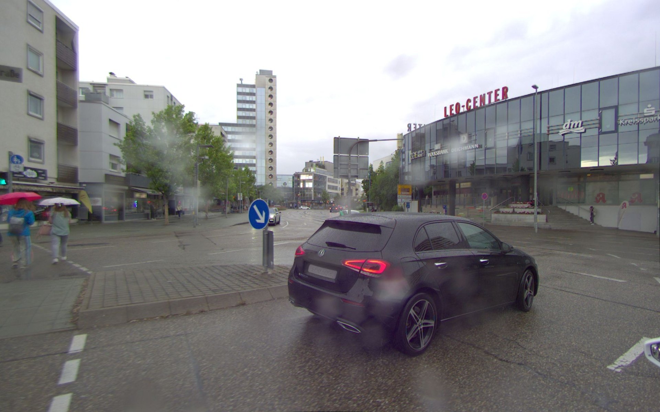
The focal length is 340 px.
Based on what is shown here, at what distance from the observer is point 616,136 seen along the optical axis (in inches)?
1063

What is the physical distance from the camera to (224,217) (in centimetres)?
649

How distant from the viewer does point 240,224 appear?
654cm

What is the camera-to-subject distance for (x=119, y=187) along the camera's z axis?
30058 millimetres

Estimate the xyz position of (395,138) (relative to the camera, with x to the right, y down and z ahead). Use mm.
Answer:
(4186, -4440, 22451)

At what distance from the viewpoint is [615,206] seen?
27919 millimetres

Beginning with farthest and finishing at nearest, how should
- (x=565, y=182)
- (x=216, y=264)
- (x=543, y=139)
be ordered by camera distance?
(x=565, y=182) → (x=543, y=139) → (x=216, y=264)

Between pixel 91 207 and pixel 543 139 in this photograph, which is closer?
pixel 91 207

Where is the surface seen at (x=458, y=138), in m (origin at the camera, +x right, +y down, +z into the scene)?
(14.00, -7.52, 37.74)

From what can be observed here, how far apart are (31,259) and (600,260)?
1596 cm

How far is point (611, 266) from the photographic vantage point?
9.49 meters

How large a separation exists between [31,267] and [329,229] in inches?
337

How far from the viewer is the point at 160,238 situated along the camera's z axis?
46.3 ft

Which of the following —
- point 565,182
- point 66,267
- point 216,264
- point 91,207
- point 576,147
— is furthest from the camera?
point 565,182

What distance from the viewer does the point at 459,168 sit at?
1282 inches

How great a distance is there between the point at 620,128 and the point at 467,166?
11.6 meters

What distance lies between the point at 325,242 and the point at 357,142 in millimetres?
18469

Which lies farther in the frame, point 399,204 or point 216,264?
point 399,204

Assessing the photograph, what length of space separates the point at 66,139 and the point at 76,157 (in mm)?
1557

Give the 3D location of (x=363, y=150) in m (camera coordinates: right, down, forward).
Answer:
(1.95, -3.55, 21.45)

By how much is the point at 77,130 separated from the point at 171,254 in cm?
2301

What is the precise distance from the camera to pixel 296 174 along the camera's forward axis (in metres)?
6.78

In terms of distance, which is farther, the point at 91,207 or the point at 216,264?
the point at 91,207
